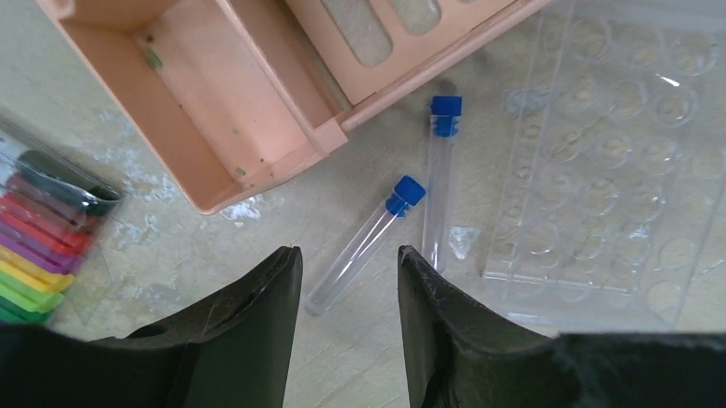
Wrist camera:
- lateral correction for the organiser located at <634, 103>: right
- the organiser located at <634, 103> depth (from camera): 0.178 m
